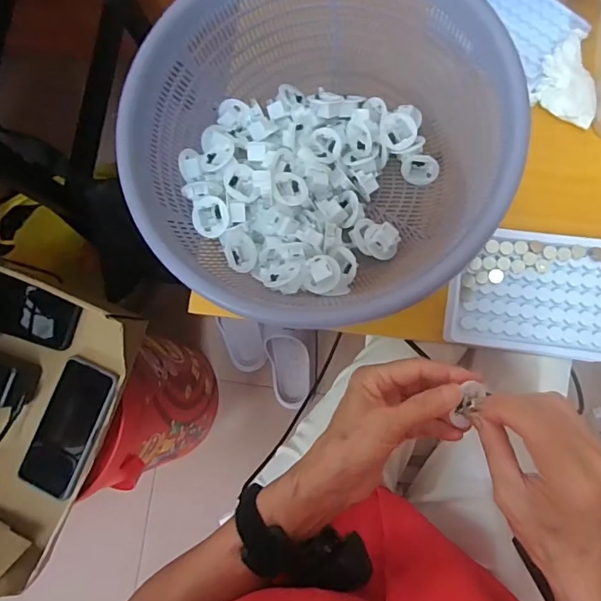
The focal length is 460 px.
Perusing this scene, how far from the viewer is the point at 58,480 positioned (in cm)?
58.3

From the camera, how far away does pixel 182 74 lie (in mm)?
391

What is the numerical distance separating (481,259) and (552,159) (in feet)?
0.45

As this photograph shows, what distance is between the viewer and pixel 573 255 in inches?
14.22

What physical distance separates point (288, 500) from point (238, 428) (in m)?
0.70

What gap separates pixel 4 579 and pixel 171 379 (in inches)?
11.95

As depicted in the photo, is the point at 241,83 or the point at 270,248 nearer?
the point at 270,248

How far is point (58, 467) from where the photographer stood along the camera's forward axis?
0.59 meters

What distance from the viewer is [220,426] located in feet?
3.13

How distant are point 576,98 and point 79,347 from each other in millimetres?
612

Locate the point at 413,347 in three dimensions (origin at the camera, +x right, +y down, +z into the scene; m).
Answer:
(0.104, 0.043, 0.417)

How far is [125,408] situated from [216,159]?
35.1cm

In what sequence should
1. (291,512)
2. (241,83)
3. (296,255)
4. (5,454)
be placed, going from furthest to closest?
(5,454)
(241,83)
(296,255)
(291,512)

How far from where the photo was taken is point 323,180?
402 mm

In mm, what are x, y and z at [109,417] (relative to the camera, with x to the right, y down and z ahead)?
(-223, 138, 562)

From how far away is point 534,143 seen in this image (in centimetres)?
42.3

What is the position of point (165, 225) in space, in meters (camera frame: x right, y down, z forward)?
(-0.099, -0.055, 0.355)

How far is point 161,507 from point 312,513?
71.3 cm

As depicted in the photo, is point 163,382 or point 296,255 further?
point 163,382

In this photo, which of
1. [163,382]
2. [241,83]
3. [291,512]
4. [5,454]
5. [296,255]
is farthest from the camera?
[163,382]

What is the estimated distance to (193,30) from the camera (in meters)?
0.38

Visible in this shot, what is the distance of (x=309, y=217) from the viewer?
0.41 metres

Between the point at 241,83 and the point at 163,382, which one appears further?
the point at 163,382
